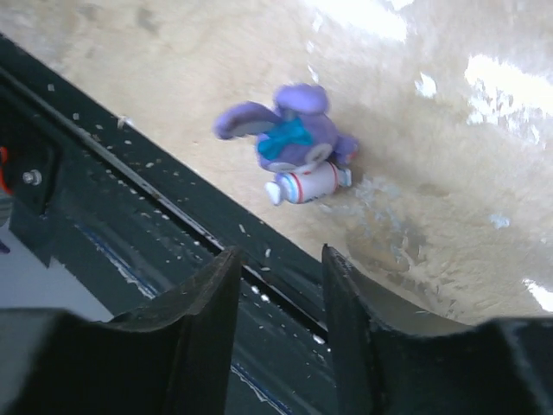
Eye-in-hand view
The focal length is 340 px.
Straight-line distance, pixel [333, 263] to pixel [152, 172], in cm? Answer: 17.7 centimeters
How far away from the viewer does pixel [192, 173] sit, in cm? Answer: 23.2 centimeters
how far is pixel [192, 173] from pixel [97, 246] in real life
(in cm) Answer: 11.5 centimeters
Which is the more distant of pixel [112, 103] and pixel [56, 300]? Answer: Pixel [56, 300]
depth of pixel [97, 246]
(in cm) Answer: 27.6 centimeters
Depth reading at pixel [152, 172], in cm? Answer: 24.7 centimeters
What's the 3D distance pixel [56, 300] to pixel [28, 32], in cm? Answer: 23.3 centimeters
Of the two, pixel [333, 263] and pixel [28, 32], which is closest to the camera? Answer: Pixel [333, 263]
